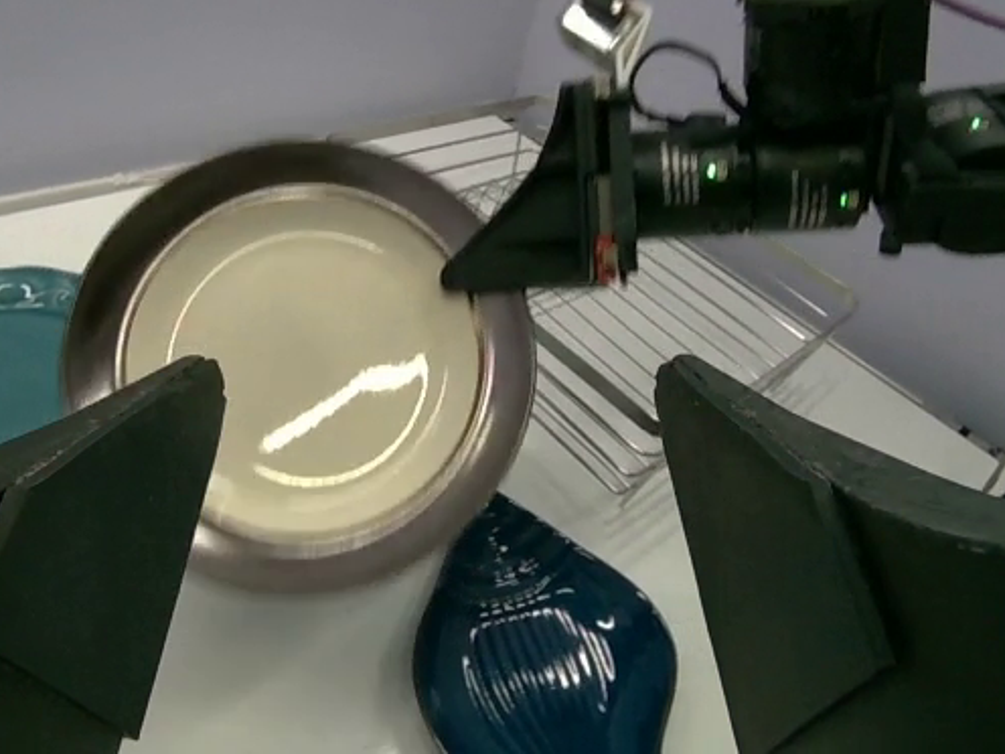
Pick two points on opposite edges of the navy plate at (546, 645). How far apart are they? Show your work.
Actual size ≈ 14.8 cm
Opposite edges: (420, 623), (663, 623)
Size in pixels = 663 − 420 = 243 px
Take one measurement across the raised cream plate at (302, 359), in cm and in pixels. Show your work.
Actual size ≈ 21.7 cm
Opposite edges: (175, 179), (448, 542)
Size in pixels = √((448 − 175)² + (542 − 179)²) = 454 px
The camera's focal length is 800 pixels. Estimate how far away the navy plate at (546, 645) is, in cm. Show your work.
Depth = focal length × actual size ÷ size in pixels = 800 × 14.8 ÷ 243 = 48.7 cm
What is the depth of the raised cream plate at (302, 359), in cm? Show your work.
Depth = focal length × actual size ÷ size in pixels = 800 × 21.7 ÷ 454 = 38.2 cm
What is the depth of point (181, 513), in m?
0.13
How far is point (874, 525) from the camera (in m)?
0.07
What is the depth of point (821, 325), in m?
0.86
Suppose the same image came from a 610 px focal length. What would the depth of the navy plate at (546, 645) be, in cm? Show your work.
Depth = focal length × actual size ÷ size in pixels = 610 × 14.8 ÷ 243 = 37.2 cm
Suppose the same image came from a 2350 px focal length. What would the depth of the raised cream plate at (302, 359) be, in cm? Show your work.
Depth = focal length × actual size ÷ size in pixels = 2350 × 21.7 ÷ 454 = 112.3 cm
